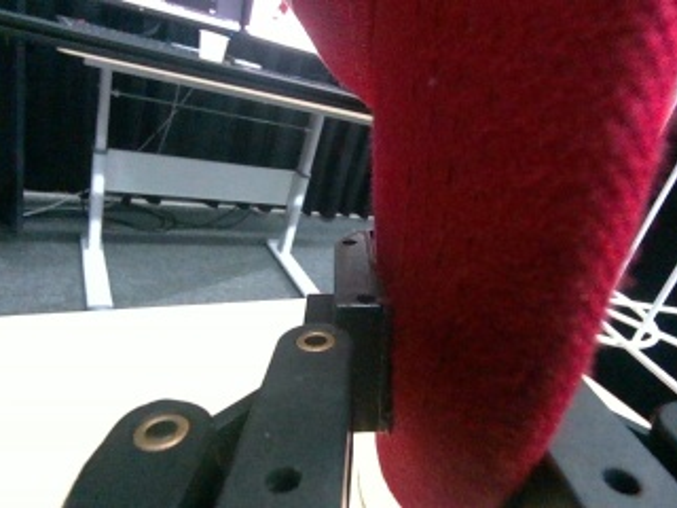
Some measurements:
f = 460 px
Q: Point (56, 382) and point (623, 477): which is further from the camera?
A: point (56, 382)
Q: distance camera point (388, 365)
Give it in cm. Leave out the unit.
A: 8.5
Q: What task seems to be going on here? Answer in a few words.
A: Gripping a soft red item
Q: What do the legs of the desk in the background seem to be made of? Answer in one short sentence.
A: The desk legs seem to be made of metal.
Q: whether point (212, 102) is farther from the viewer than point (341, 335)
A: yep
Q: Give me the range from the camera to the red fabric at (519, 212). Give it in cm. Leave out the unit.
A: 5.1
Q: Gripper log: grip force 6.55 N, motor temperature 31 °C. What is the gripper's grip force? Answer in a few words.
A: 6.55 N
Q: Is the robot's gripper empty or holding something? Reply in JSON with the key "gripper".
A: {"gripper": "holding something"}
